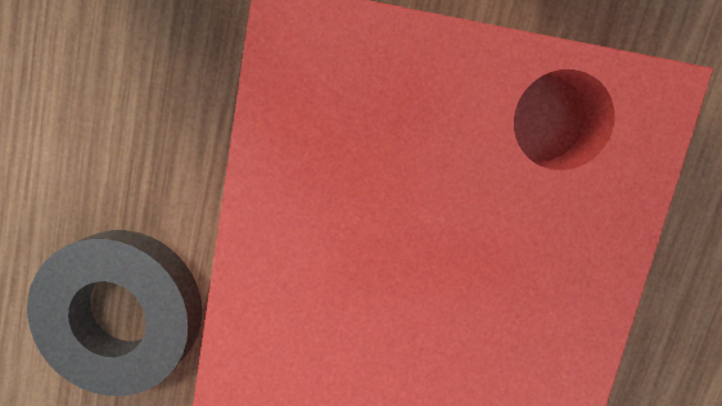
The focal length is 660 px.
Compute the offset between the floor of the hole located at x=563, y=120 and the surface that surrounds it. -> about 3.7 cm
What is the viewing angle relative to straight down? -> about 9 deg
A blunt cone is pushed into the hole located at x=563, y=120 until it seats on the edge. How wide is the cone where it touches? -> about 3.2 cm
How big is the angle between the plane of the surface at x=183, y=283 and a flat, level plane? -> about 89 deg
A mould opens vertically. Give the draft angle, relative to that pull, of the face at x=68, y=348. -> about 90 deg
